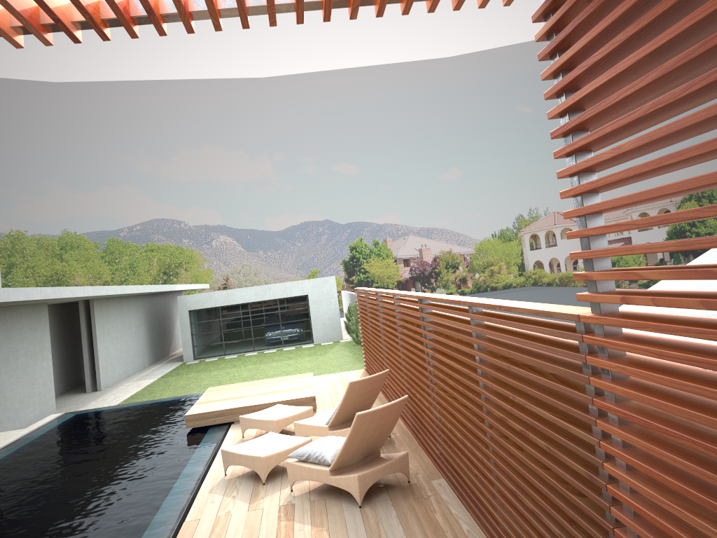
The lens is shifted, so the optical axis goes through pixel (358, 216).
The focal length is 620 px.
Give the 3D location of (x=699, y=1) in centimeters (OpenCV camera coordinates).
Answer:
(95, -60, 173)

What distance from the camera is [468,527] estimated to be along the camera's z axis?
474 cm

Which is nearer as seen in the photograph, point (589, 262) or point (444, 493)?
point (589, 262)

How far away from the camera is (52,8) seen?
2191mm

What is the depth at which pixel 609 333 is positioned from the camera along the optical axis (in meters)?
2.44

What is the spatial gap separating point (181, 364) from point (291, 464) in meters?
20.8

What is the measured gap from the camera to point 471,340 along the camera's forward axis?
429 cm

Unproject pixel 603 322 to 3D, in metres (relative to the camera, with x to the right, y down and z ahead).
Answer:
(0.93, 0.40, 2.35)

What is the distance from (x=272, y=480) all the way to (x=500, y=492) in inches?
123

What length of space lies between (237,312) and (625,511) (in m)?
25.2

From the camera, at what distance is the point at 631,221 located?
2.08m

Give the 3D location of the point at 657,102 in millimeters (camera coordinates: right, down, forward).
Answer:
(895, -343, 1855)

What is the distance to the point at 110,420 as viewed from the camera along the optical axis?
11.2 meters

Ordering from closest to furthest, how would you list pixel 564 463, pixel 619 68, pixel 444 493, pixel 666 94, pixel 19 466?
pixel 666 94
pixel 619 68
pixel 564 463
pixel 444 493
pixel 19 466

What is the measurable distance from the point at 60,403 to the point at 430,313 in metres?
16.5

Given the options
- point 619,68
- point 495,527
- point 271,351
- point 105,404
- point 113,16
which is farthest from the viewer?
point 271,351

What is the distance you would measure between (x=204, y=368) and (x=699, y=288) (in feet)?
54.6

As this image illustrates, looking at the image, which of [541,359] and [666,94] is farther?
[541,359]

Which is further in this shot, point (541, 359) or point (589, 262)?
point (541, 359)

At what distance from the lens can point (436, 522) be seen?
489cm

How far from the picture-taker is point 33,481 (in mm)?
7697

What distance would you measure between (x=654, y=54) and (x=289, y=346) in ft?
84.8

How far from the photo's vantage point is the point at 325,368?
1847 centimetres
